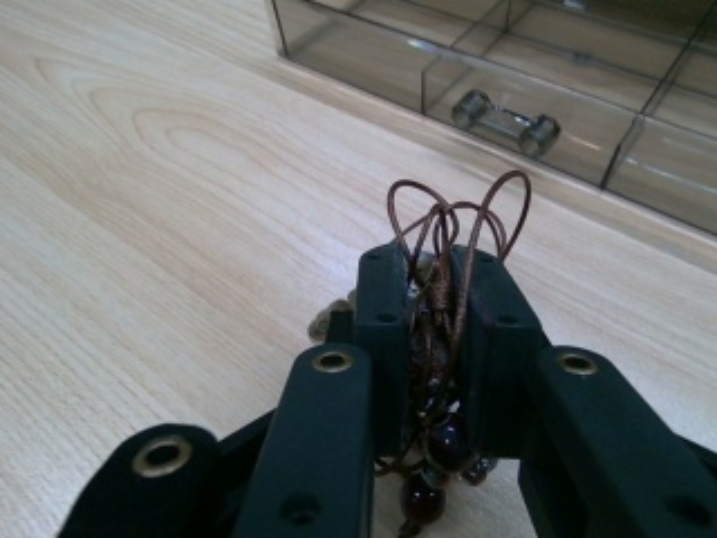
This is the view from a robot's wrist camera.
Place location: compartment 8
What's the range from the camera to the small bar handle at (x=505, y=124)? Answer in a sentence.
In camera coordinates, the small bar handle at (x=505, y=124) has a depth of 6.1 inches.
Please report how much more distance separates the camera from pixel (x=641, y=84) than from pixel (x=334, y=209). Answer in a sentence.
The extra depth of pixel (x=641, y=84) over pixel (x=334, y=209) is 1.0 inches.
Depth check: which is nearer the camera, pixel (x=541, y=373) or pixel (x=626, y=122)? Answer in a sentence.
Of pixel (x=541, y=373) and pixel (x=626, y=122), the camera is closer to pixel (x=541, y=373).
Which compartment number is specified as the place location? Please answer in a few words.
Compartment 8
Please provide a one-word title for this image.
Grasping
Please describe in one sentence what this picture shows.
A dark robotic gripper holds a bundle of brown cord and beads above a light wood-grain surface, with a transparent compartmented container behind it.
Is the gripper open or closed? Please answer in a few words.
Closed around an item
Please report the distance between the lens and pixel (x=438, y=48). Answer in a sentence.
The estimated depth of pixel (x=438, y=48) from the camera is 6.3 inches.
